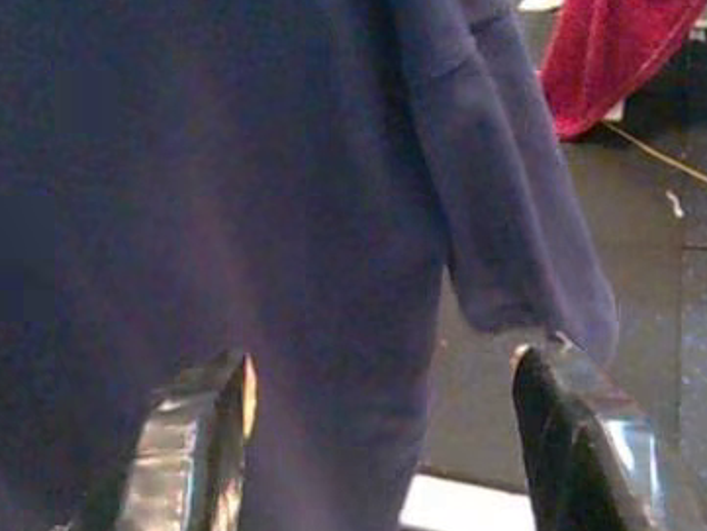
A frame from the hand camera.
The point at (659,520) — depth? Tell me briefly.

Somewhere near 7.0 cm.

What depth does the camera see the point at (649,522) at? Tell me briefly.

Estimated at 7.0 cm.

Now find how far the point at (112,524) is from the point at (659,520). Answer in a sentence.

They're about 4.9 cm apart.

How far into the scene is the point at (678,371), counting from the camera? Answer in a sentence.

I'd say 93.2 cm.

